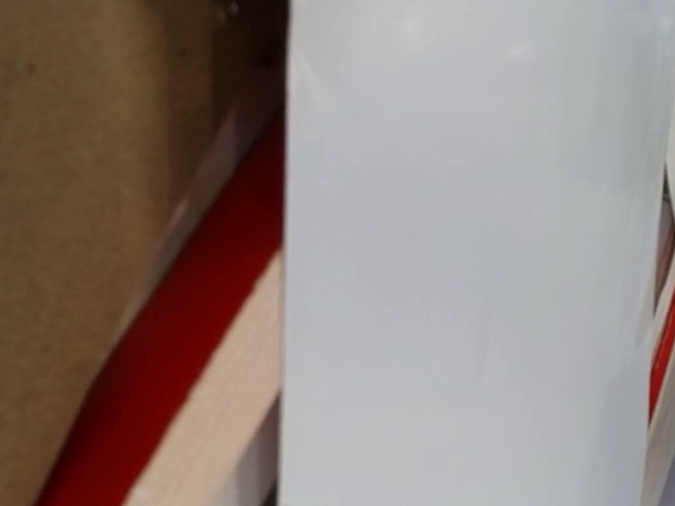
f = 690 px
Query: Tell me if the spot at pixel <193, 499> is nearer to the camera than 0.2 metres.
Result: yes
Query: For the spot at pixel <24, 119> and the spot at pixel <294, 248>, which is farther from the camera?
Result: the spot at pixel <294, 248>
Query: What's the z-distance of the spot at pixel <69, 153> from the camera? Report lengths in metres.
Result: about 0.092 metres
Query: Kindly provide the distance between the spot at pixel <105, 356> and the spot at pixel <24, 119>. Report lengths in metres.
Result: about 0.038 metres
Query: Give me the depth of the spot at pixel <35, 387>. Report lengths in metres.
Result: about 0.093 metres
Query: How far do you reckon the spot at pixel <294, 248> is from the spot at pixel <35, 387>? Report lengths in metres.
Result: about 0.044 metres
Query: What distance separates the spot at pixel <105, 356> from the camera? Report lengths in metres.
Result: about 0.102 metres
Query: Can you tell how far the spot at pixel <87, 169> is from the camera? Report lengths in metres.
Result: about 0.094 metres
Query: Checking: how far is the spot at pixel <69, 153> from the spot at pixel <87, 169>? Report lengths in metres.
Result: about 0.004 metres
